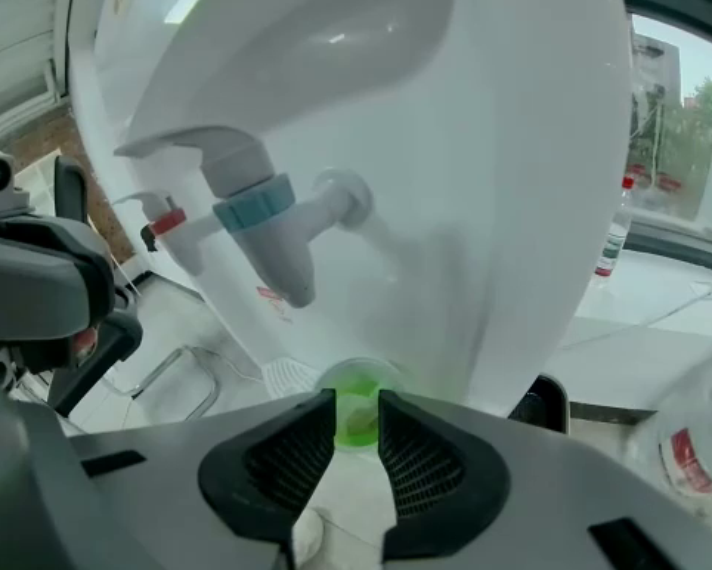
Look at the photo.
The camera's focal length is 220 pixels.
> What's the as-the-crow-flies distance from the spot at pixel (547, 386) to the spot at pixel (151, 301)?
(A) 2.516 m
(B) 1.434 m
(A)
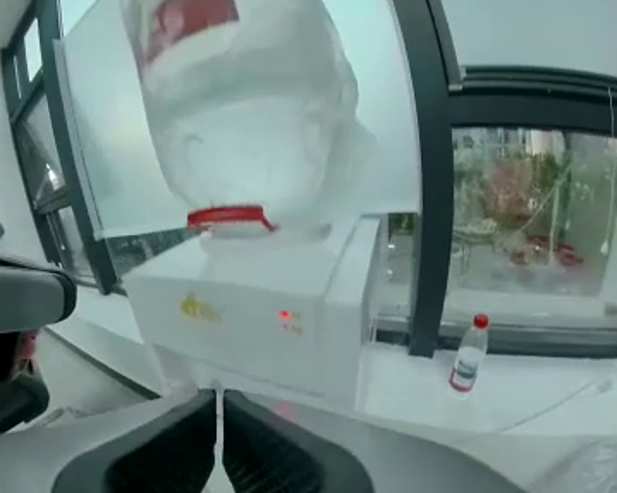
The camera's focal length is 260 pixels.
> What's the as-the-crow-flies distance from the dispenser at (267, 298) to the spot at pixel (239, 114)?
(A) 0.166 m
(B) 0.055 m
(C) 0.095 m
(D) 0.031 m
(A)
